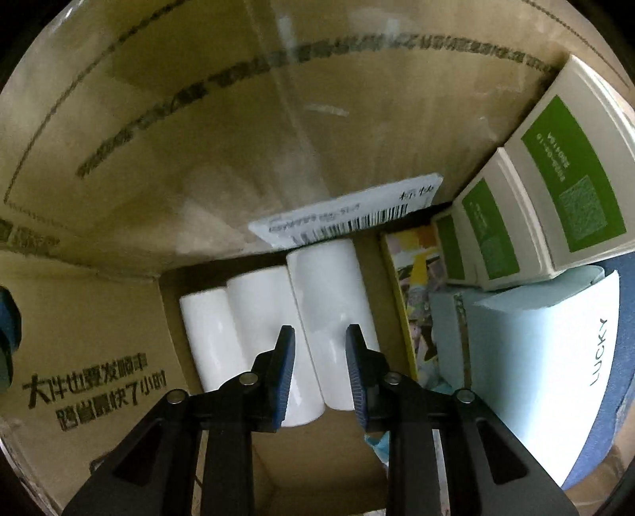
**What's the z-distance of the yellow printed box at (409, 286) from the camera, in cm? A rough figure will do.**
17 centimetres

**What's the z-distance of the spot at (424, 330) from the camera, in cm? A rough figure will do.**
17 centimetres

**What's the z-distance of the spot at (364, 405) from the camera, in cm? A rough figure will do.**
7 centimetres

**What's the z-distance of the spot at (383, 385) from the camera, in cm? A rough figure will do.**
8 centimetres

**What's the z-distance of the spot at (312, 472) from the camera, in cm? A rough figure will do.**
18 centimetres

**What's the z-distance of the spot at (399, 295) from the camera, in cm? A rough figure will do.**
18 centimetres

